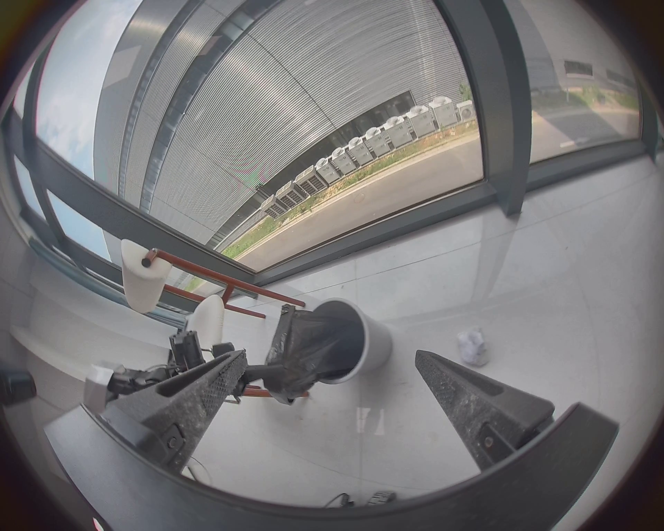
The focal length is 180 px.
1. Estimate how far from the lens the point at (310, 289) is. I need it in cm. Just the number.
91.5
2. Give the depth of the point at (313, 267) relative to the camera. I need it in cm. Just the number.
96.8
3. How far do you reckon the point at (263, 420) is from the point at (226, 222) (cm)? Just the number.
104.7
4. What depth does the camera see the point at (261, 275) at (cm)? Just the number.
117.0
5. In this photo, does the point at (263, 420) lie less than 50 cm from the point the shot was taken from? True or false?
false
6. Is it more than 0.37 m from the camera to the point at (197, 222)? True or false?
true
